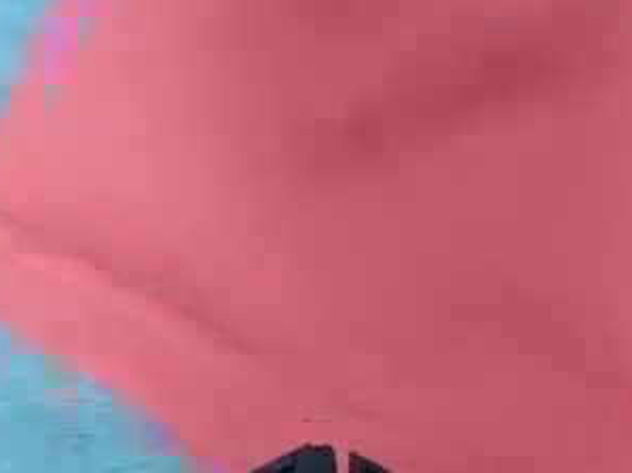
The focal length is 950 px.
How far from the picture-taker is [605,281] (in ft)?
0.550

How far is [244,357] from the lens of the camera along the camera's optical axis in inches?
6.83

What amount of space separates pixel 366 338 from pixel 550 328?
3.3 cm

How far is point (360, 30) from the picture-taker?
17.1 centimetres

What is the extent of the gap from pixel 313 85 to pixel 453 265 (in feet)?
0.132

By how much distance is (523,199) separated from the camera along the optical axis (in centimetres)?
17.0

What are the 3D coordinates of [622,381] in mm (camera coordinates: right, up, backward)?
(55, -26, -167)

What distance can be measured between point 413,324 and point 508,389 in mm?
21

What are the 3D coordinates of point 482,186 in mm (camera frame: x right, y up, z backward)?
(30, 9, -170)

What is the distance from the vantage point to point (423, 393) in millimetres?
171

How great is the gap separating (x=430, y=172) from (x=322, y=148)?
0.065 feet

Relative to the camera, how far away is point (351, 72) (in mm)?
171

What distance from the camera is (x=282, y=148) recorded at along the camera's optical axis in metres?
0.173

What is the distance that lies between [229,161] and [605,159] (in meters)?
0.067

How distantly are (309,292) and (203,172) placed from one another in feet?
0.094

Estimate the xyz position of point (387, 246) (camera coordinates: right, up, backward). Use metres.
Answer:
(0.013, -0.002, -0.171)

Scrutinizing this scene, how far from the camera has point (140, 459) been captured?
21.8 centimetres

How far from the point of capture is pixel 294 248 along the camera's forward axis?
0.172 m
